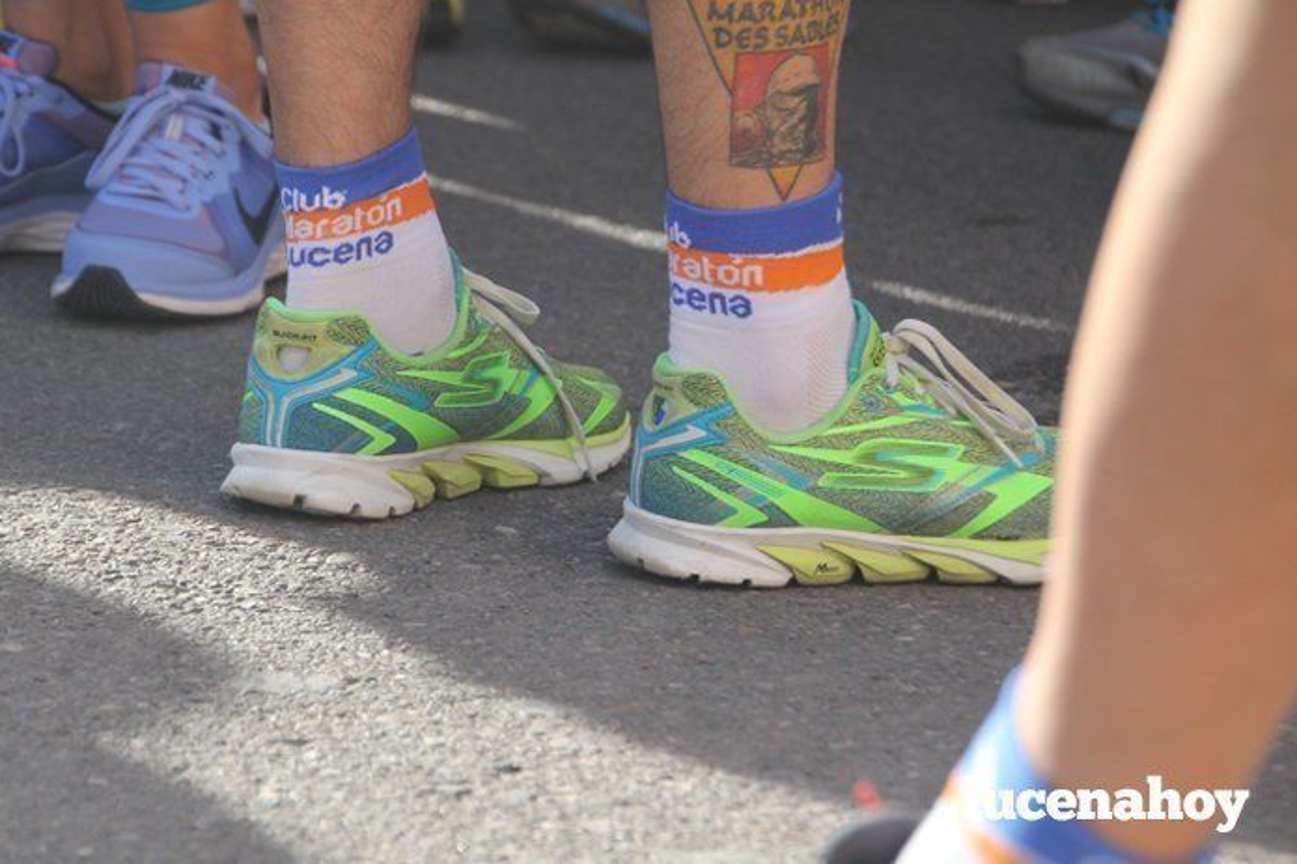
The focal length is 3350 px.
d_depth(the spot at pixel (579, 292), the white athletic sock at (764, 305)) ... 0.49 m.
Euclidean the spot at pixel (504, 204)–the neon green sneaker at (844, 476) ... 0.74 m.
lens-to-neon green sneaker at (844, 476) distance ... 1.67 m.
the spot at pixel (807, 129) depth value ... 1.66 m.
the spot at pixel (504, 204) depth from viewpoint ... 2.37 m.
